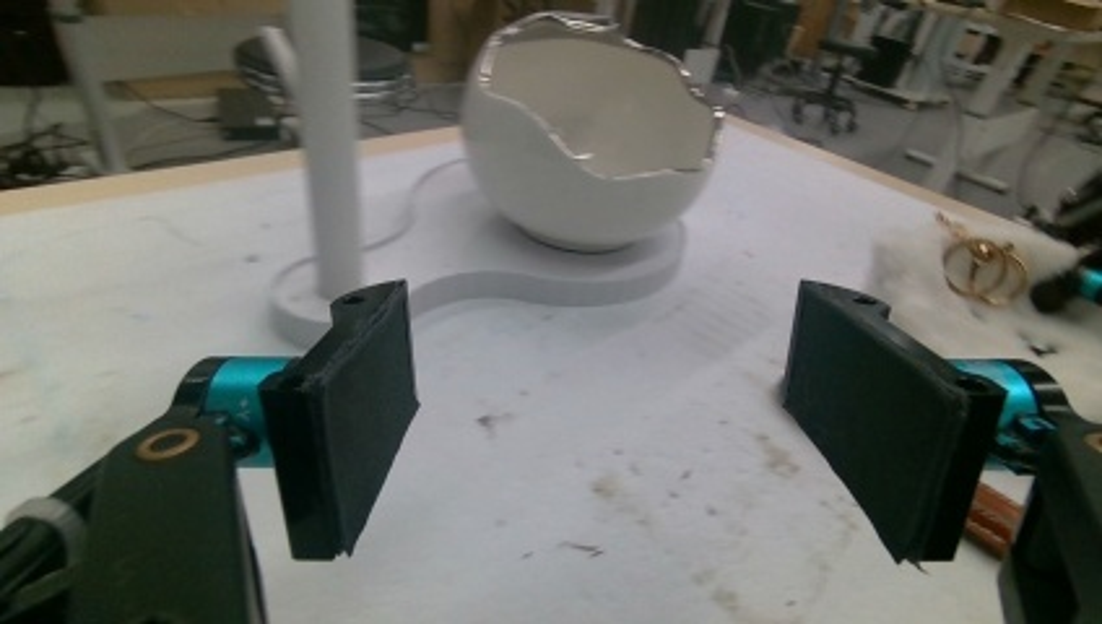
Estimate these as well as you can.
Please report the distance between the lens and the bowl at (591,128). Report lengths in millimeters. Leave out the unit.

346

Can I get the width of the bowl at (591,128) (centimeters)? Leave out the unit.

12.7

